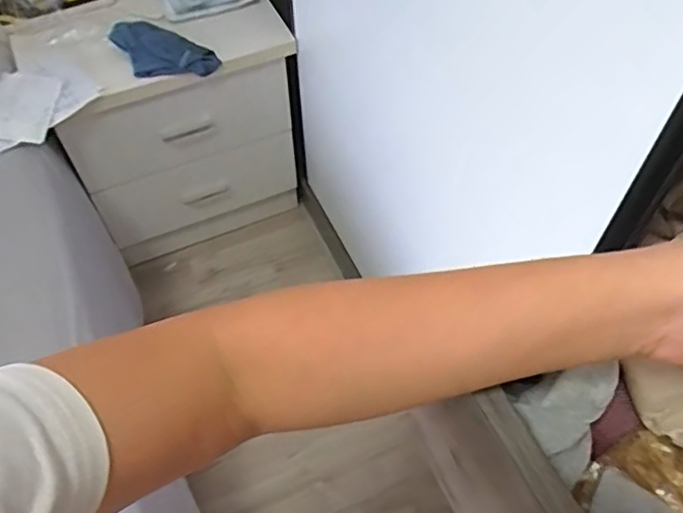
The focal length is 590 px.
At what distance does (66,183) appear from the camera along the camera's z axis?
3.577ft

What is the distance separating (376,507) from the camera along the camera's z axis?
1092 millimetres

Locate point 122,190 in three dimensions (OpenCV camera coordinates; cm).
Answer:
(-44.3, -12.9, 121.2)

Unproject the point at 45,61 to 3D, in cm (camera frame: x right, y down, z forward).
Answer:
(-51.2, -33.3, 105.9)

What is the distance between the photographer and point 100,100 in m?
1.05

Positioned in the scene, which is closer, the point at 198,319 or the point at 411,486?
the point at 198,319

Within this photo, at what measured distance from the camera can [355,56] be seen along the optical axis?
1435 mm

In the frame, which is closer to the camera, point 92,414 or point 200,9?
point 92,414

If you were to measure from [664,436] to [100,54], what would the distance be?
105.7 cm

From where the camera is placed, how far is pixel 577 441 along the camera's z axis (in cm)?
33.4

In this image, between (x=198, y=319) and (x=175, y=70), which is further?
(x=175, y=70)

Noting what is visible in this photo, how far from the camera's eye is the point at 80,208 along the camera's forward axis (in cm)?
115.0

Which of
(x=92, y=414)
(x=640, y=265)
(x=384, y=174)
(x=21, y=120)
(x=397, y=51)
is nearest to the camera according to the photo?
(x=92, y=414)

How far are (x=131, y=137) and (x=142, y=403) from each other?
0.95 metres

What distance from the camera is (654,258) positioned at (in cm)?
26.0

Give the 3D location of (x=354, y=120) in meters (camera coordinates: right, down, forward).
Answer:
(0.033, -0.341, 1.562)

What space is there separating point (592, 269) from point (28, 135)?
958 millimetres

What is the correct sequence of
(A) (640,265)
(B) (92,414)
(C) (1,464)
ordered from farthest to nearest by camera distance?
(A) (640,265)
(B) (92,414)
(C) (1,464)

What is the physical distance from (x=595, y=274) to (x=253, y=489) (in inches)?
38.59

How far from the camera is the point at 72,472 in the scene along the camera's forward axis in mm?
221

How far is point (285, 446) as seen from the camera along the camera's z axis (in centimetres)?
114.3

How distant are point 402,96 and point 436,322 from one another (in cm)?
135.9
